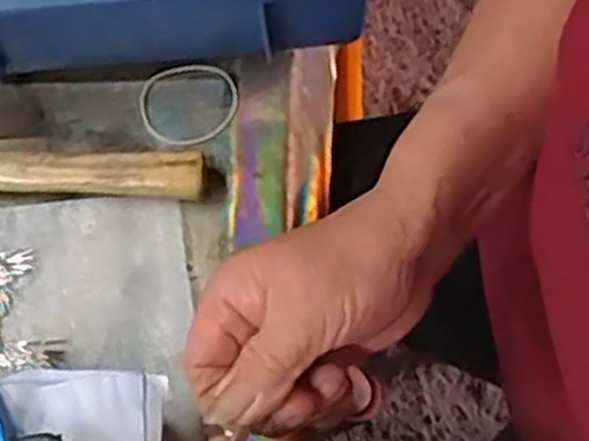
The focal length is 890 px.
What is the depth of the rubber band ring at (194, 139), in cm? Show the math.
Edges: (138, 105), (238, 105)
Actual size ≈ 5.5 cm
Size in pixels = 238 − 138 = 100 px
Distance from the camera = focal length × actual size ÷ size in pixels = 890 × 5.5 ÷ 100 = 49.0 cm
